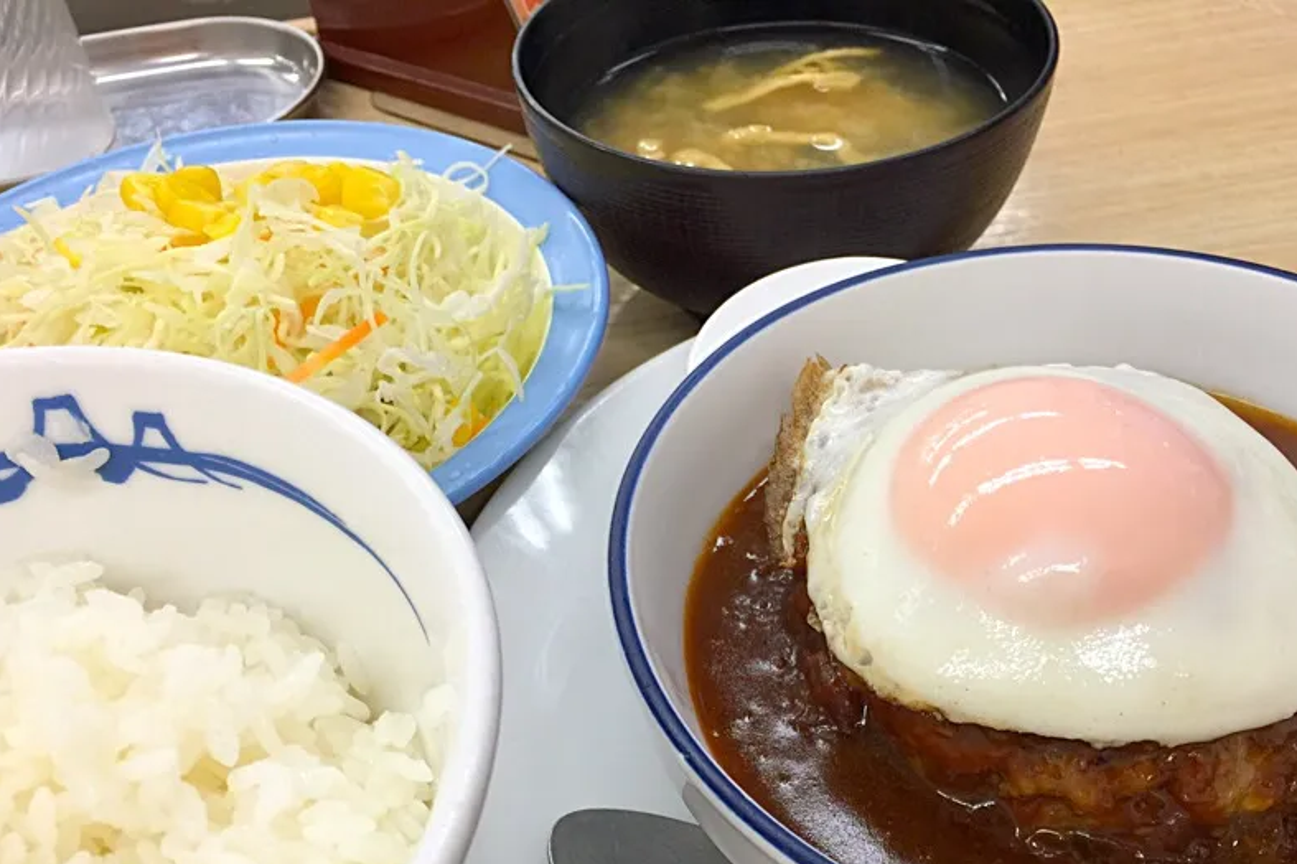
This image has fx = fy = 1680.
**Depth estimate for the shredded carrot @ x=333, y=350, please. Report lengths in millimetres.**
Roughly 337 mm.

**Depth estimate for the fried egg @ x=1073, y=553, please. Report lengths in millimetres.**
Roughly 238 mm.

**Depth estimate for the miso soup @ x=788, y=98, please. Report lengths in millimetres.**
Roughly 383 mm.

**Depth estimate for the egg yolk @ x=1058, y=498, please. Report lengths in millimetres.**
Roughly 243 mm.

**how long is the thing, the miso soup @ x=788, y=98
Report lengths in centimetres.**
Best guess, 9.5 cm.

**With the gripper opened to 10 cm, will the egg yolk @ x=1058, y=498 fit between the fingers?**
yes

